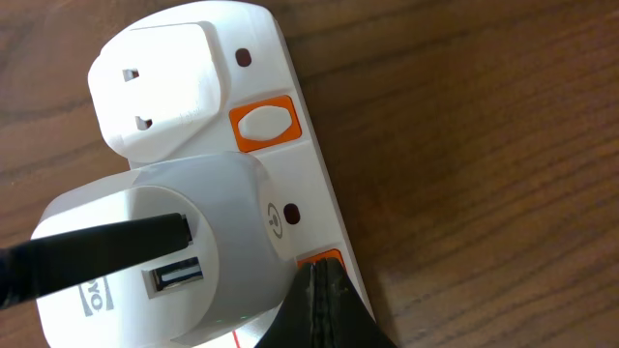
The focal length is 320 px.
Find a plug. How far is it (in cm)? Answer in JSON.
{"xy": [153, 76], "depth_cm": 10.3}
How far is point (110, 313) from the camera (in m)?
0.07
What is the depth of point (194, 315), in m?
0.07
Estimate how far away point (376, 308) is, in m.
0.12
